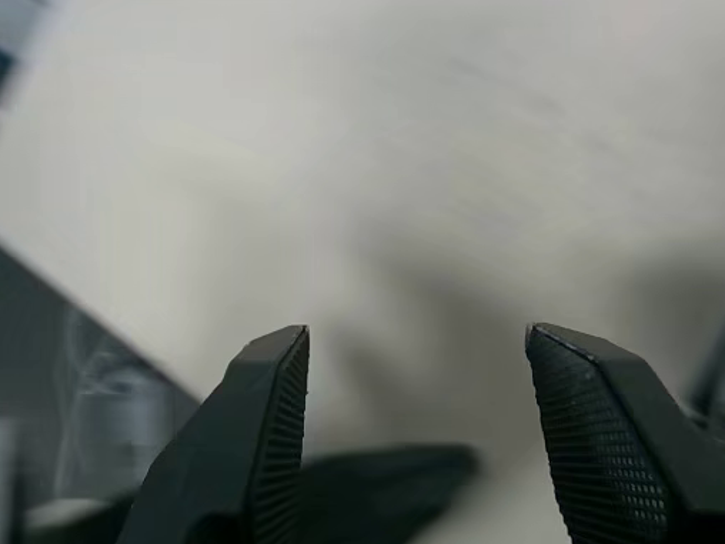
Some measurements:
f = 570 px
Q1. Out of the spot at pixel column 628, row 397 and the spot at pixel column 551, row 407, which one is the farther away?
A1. The spot at pixel column 551, row 407

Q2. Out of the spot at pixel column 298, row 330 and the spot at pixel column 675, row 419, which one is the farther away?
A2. The spot at pixel column 298, row 330

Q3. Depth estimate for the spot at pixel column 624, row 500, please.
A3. 6.6 cm

